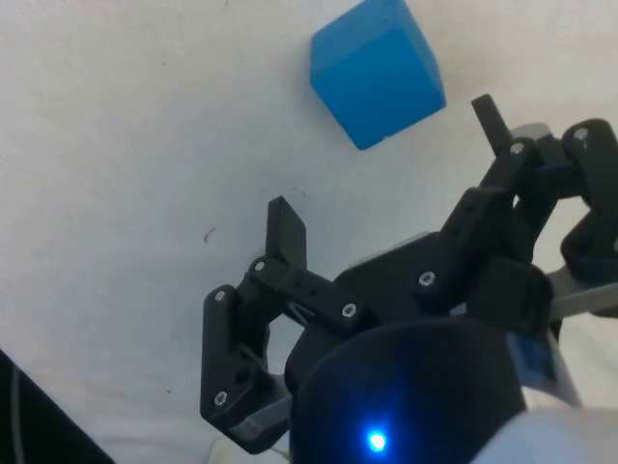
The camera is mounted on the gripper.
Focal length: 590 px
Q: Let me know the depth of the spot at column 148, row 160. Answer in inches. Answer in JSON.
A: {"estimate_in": 14.9}
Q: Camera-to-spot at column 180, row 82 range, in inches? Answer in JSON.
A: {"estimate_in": 13.3}
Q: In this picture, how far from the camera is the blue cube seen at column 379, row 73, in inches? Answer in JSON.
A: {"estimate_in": 10.8}
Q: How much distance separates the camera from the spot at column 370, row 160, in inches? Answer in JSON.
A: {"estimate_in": 14.5}
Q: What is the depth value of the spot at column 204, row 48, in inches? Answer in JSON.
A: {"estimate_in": 12.8}
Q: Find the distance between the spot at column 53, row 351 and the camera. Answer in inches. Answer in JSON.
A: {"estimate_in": 20.7}
